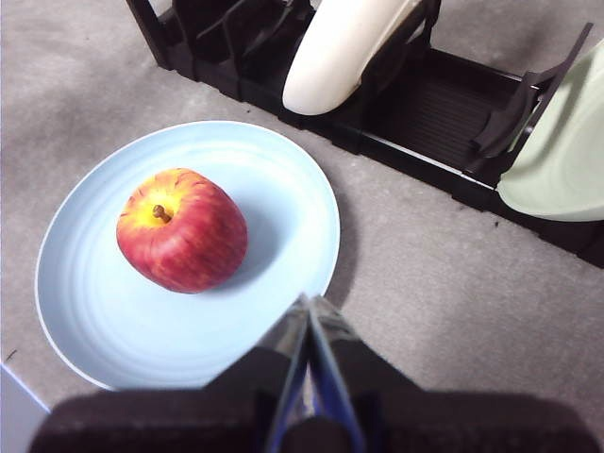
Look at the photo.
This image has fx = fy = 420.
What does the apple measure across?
about 2.9 inches
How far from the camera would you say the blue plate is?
about 10.7 inches
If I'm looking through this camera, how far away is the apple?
about 8.9 inches
